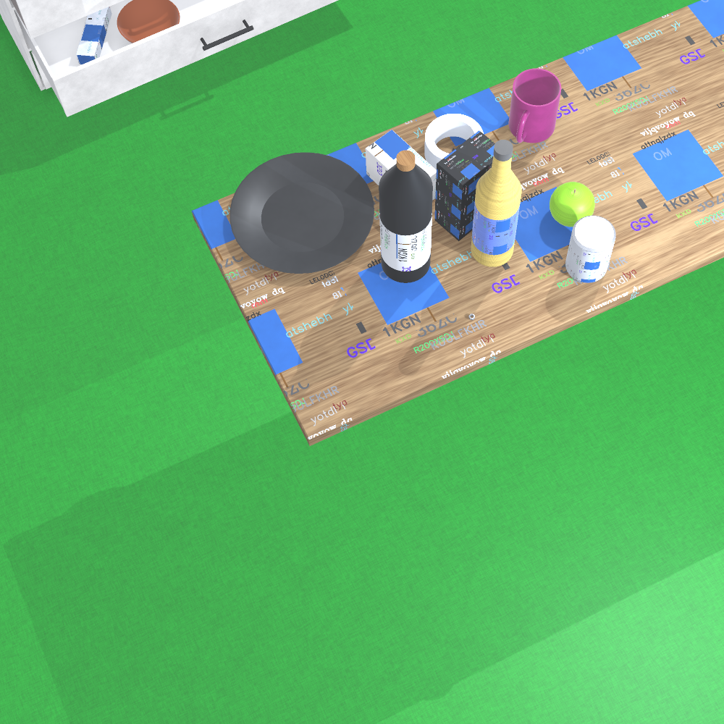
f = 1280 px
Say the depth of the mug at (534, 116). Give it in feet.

~7.6 ft

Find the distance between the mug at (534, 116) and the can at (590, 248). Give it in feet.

~1.0 ft

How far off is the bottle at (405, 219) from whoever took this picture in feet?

~6.8 ft

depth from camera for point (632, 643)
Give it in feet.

~8.7 ft

